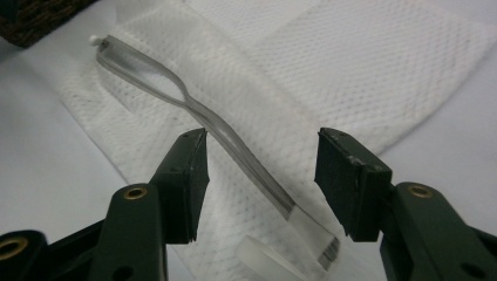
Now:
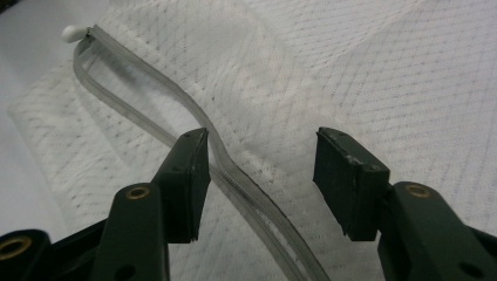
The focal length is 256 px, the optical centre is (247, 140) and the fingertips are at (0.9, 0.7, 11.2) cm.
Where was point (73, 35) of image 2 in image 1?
[95, 42]
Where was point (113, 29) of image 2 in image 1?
[120, 35]
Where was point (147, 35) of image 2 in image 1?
[140, 36]
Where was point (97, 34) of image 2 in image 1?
[110, 40]
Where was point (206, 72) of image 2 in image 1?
[177, 52]
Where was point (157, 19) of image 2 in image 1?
[146, 25]
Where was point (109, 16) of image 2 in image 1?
[117, 28]
